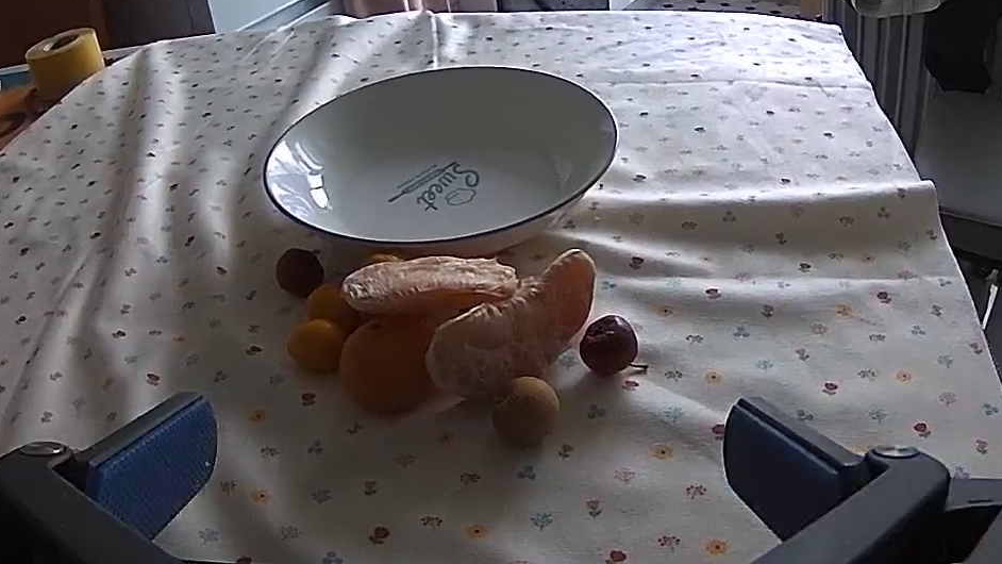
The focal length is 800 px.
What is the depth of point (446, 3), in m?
1.629
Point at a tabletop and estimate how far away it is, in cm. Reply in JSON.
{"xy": [764, 191], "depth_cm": 43.9}
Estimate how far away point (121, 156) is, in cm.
58.0
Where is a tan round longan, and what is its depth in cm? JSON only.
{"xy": [527, 411], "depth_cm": 30.4}
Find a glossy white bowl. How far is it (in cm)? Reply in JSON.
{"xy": [439, 169], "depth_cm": 49.5}
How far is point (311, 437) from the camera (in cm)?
32.4
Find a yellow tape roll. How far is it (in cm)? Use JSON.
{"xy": [67, 61], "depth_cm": 71.4}
